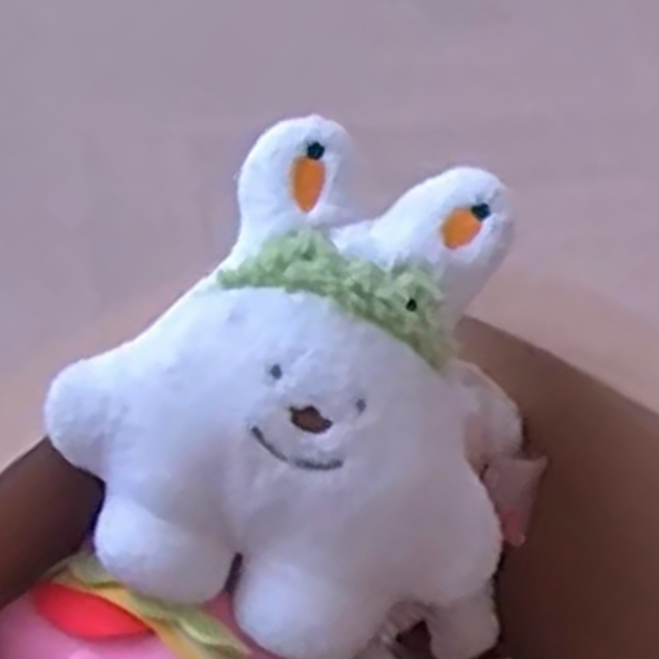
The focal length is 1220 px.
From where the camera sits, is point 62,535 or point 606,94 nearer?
point 62,535

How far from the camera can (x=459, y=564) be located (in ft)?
1.894

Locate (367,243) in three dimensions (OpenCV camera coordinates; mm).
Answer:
(17, -40, 570)

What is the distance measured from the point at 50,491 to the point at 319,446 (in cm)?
13.8

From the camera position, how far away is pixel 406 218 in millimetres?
588

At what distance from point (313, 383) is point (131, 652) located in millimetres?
154

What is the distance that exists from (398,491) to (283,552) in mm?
60

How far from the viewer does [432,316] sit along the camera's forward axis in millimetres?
568

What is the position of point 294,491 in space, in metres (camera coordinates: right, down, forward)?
(-0.016, 0.072, 0.545)

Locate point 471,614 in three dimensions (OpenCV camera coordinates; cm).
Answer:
(7.8, 15.9, 70.5)

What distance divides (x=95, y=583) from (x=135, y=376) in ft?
0.365

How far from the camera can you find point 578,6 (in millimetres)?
1496

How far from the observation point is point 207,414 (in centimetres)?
54.0

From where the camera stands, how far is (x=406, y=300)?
1.837ft

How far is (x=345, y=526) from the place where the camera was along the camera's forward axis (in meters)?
0.549

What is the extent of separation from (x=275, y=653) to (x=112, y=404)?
141 millimetres

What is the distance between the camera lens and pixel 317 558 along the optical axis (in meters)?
0.558

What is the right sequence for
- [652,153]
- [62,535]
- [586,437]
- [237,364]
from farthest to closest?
[652,153] > [586,437] > [62,535] > [237,364]

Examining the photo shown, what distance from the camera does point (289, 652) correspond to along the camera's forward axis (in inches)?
22.71

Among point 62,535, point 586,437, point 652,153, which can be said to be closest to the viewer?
point 62,535

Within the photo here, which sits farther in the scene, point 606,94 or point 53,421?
point 606,94

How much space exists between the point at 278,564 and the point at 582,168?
0.851m

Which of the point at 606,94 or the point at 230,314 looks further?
the point at 606,94
